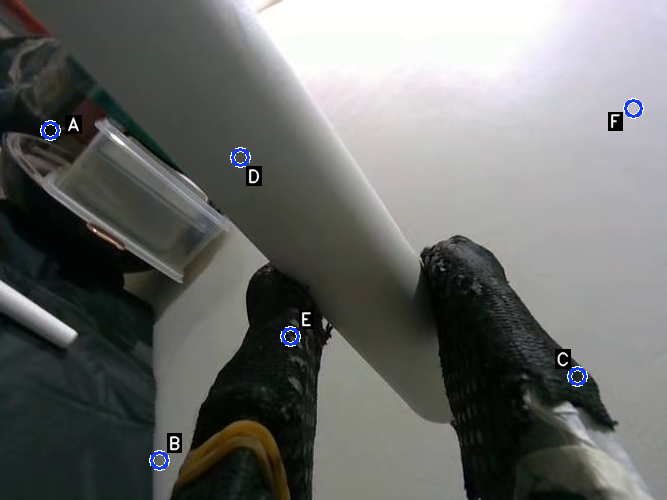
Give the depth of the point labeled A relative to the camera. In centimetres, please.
about 105.3 centimetres
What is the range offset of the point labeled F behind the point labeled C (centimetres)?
about 33.8 centimetres
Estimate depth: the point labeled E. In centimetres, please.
about 7.0 centimetres
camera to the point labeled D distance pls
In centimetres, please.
about 7.2 centimetres
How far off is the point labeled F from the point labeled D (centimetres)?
about 46.0 centimetres
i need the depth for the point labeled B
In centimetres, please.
about 54.2 centimetres
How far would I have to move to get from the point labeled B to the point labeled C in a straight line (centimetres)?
about 60.0 centimetres
